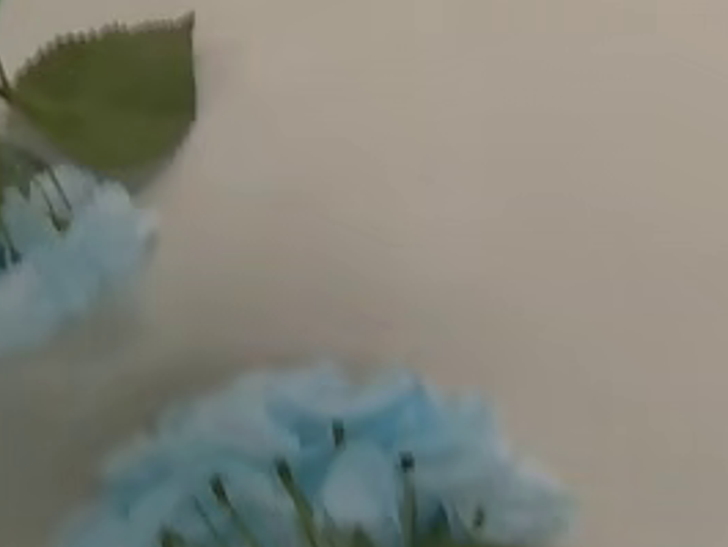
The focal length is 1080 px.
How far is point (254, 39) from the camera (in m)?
0.52
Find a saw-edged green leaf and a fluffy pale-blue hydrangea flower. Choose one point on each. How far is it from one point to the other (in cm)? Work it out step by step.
Saw-edged green leaf: at (119, 103), depth ≈ 49.8 cm
Fluffy pale-blue hydrangea flower: at (394, 463), depth ≈ 33.8 cm
Offset in the image plane ≈ 18.4 cm
Depth offset = 49.8 − 33.8 = 16.0 cm
Distance = √(offset in the image plane² + depth offset²) = √(18.4² + 16.0²) = 24.4 cm
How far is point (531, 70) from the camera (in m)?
0.50
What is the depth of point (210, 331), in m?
0.45
